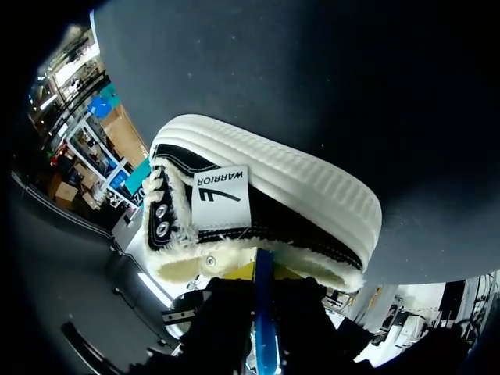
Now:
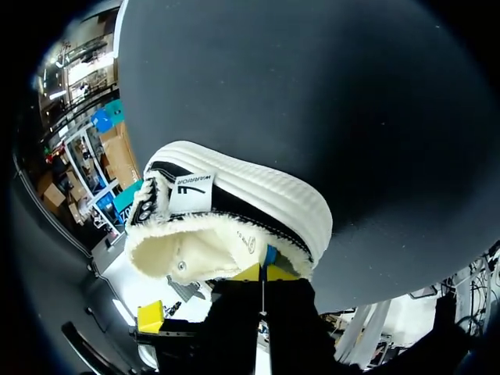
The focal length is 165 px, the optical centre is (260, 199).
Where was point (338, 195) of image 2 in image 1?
[394, 191]
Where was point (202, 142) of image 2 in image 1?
[212, 114]
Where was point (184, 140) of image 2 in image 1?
[192, 113]
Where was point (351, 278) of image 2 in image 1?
[383, 263]
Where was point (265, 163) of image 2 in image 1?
[302, 142]
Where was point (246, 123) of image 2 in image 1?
[274, 88]
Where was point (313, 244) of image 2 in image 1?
[363, 249]
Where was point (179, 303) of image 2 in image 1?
hidden
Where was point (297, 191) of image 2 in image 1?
[349, 186]
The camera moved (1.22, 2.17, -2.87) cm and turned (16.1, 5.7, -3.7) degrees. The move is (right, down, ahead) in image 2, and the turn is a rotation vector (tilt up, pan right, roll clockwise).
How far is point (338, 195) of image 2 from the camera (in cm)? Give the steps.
Same point in image 1: (394, 191)
Lens distortion: too large to triangulate
Estimated depth ≈ 9.9 cm
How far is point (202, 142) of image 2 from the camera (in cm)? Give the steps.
Same point in image 1: (212, 114)
Lens distortion: too large to triangulate
Estimated depth ≈ 15.2 cm
